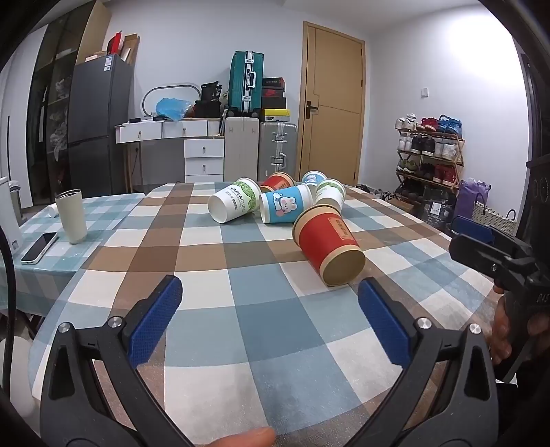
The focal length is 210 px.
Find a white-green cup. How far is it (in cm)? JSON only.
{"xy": [235, 200], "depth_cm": 36.4}
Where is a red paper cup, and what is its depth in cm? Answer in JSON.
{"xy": [323, 236], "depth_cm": 22.8}
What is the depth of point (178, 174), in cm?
204.2
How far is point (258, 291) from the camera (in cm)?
21.4
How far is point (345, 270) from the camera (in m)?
0.215
